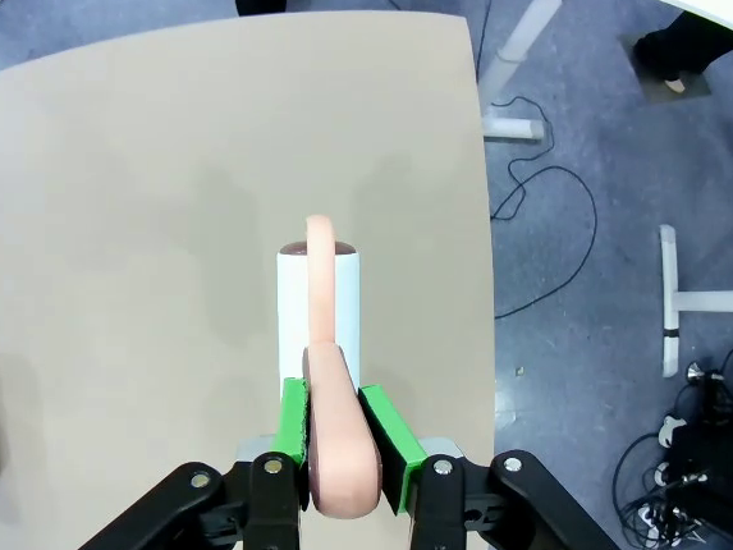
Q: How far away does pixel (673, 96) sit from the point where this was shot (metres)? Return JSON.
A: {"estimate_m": 1.29}
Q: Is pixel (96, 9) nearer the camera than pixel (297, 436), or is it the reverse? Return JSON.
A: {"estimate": "pixel (297, 436)"}
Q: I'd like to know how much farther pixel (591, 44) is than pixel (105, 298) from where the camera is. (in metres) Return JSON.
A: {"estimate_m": 0.90}
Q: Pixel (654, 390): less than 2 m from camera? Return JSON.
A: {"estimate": true}
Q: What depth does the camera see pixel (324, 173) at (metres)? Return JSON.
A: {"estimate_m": 0.39}
